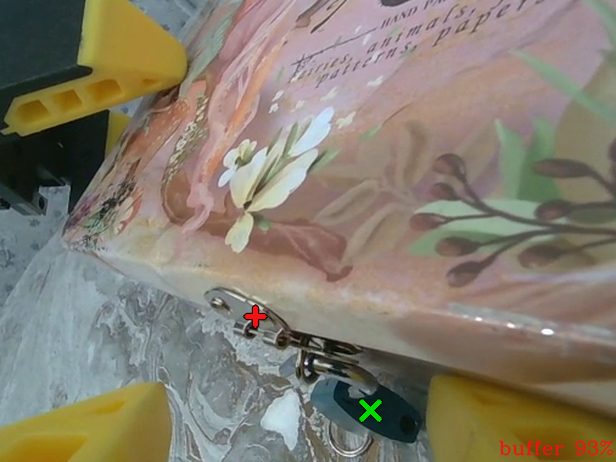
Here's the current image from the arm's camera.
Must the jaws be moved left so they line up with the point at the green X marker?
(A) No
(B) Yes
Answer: A
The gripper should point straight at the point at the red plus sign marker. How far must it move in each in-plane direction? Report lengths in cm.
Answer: left 0.8 cm, up 1.6 cm
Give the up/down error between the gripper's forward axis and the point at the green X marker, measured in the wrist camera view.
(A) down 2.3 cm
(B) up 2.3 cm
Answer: A
